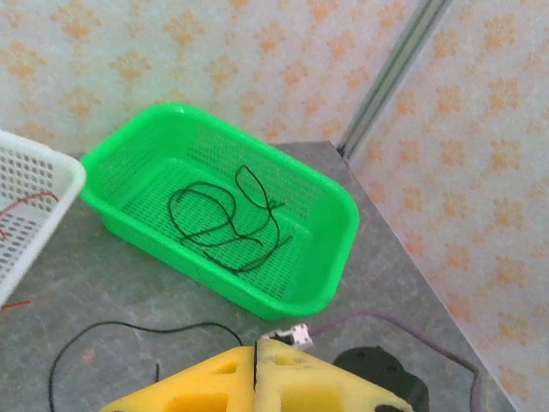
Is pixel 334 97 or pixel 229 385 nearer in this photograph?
pixel 229 385

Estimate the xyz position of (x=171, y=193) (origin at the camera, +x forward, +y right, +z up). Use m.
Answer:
(0.642, -0.170, 0.020)

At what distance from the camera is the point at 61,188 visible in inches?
19.85

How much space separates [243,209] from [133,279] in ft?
0.723

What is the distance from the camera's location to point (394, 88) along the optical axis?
799 mm

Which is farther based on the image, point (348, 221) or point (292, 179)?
point (292, 179)

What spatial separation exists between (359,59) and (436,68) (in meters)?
0.136

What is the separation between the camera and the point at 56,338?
44.9cm

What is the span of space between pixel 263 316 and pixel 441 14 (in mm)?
587

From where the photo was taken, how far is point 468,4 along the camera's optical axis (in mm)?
664

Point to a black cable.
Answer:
[133, 327]

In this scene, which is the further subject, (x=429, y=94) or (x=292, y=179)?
(x=429, y=94)

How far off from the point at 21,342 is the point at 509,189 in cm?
72.0

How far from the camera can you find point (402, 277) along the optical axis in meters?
0.698

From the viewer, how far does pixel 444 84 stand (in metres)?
0.717

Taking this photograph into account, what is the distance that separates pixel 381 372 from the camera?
0.305 metres

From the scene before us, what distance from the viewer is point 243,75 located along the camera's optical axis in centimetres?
67.2

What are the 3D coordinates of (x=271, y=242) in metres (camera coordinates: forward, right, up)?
(0.644, -0.005, -0.060)
